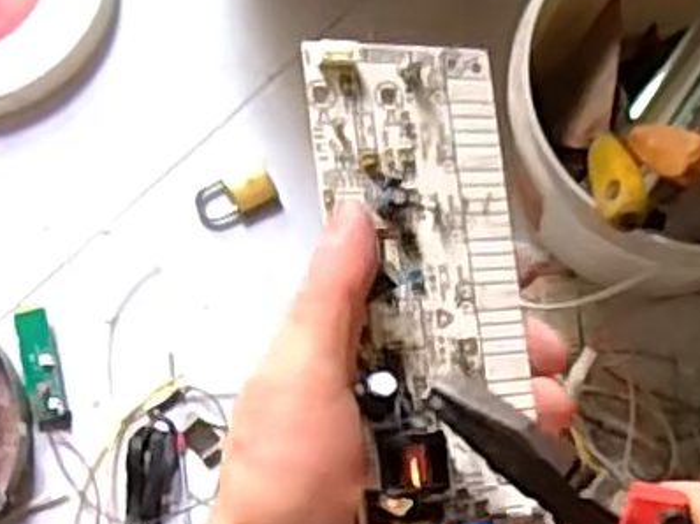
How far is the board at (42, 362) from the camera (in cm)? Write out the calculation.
Endpoints: (30, 307), (55, 431)
Actual size: about 9.1 cm
Size in pixels = sqrt((55 - 30)^2 + (431 - 307)^2) = 126 px
Focal length: about 1090 px
Depth = focal length * actual size / size in pixels = 1090 * 9.1 / 126 = 78.7 cm
